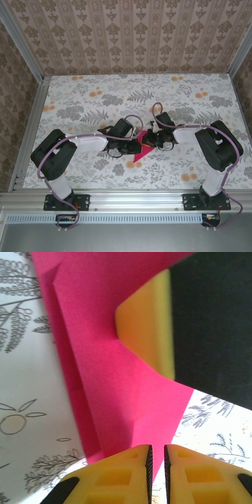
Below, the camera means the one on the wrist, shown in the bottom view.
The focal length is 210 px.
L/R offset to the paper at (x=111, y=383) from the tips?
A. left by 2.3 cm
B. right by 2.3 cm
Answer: A
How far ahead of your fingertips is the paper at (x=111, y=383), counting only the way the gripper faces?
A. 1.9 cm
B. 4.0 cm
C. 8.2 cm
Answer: A
